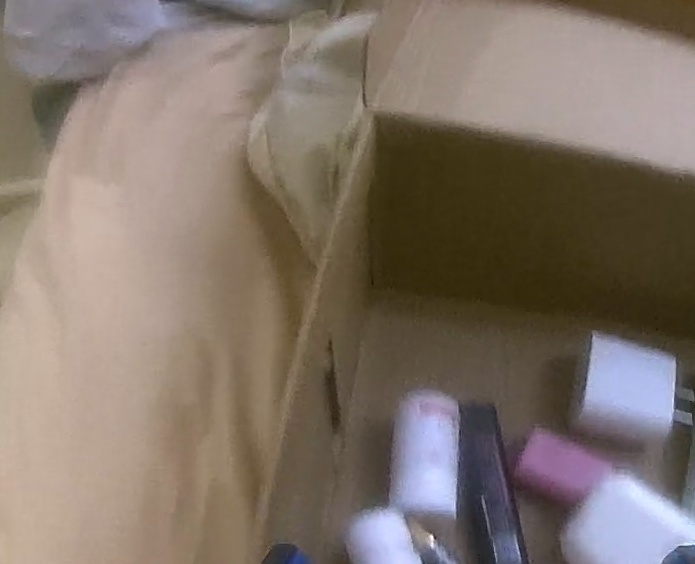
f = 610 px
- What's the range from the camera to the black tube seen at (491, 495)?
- Around 230 millimetres
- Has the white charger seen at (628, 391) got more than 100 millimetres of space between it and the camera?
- Yes
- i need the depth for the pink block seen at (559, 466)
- Around 233 millimetres
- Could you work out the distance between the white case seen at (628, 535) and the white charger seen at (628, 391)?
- Around 66 millimetres
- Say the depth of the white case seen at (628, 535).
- Around 198 millimetres
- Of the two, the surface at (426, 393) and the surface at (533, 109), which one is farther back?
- The surface at (426, 393)
